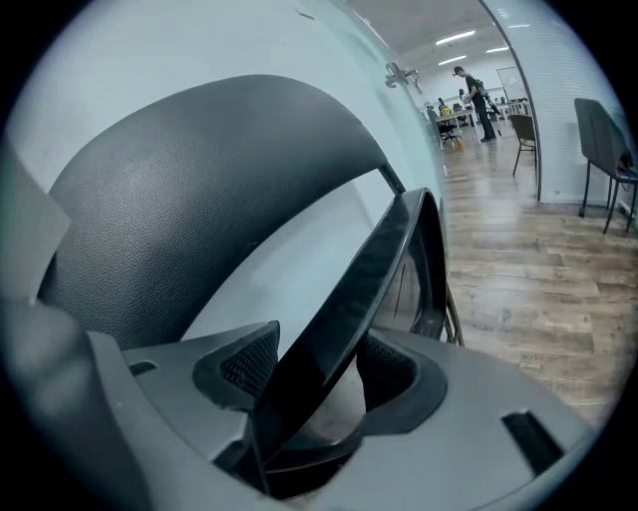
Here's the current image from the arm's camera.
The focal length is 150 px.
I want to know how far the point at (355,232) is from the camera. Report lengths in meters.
Maybe 0.315 meters.

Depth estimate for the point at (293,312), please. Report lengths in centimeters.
Approximately 22.3 centimeters.

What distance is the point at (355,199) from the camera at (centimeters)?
It's roughly 31.5 centimeters from the lens.

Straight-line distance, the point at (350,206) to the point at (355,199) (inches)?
Close to 1.1 inches.

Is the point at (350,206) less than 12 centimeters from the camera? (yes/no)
No.

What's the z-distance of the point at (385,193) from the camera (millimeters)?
It's about 403 millimeters away.

